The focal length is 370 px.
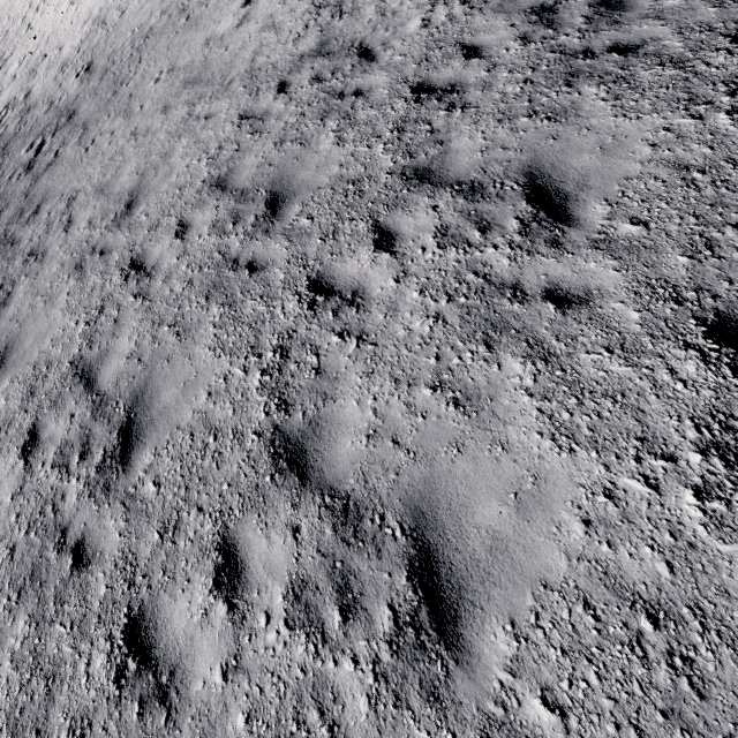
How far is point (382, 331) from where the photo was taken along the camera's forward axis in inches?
163

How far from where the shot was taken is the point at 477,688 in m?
2.49

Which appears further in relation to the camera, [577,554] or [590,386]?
[590,386]

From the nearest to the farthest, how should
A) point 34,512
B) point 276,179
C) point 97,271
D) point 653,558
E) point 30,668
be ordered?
point 653,558 → point 30,668 → point 34,512 → point 276,179 → point 97,271

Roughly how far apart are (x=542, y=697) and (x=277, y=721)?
1.93 meters

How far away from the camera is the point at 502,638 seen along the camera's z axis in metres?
2.57

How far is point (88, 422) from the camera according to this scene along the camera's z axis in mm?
5105

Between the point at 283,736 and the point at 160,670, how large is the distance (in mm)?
1299

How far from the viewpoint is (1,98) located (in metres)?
18.1

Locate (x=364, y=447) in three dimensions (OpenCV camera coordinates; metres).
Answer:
(-0.04, 0.76, 3.56)

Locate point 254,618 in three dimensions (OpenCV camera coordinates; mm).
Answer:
(-988, 2150, 3178)

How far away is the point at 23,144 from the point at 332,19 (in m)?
12.4

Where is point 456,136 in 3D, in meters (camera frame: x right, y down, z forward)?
(1.25, -3.33, 5.29)

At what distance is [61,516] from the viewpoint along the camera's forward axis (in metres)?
4.48

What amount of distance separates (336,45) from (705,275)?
28.6 ft

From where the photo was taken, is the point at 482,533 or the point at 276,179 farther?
the point at 276,179

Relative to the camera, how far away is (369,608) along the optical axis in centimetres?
292

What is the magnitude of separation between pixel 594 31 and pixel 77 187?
11.5m

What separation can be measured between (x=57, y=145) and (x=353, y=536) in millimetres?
15541

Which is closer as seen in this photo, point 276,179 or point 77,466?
point 77,466

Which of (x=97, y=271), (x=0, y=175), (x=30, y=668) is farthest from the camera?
(x=0, y=175)

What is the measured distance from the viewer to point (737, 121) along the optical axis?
151 inches

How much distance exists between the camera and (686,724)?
2119 millimetres
